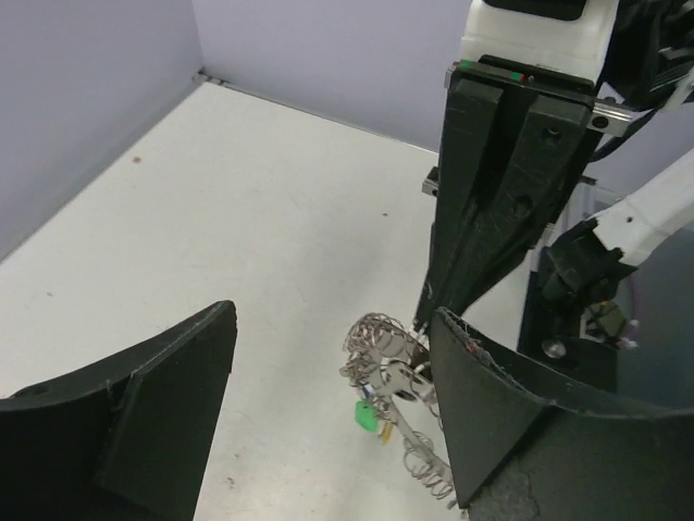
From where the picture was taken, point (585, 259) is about 20 in away.
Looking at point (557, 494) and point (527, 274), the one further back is point (527, 274).
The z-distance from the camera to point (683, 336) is 24 in.
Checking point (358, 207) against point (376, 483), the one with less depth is point (376, 483).
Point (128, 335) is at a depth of 21 in.
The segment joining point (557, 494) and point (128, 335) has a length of 23 in.
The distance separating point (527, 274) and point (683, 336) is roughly 9 in.
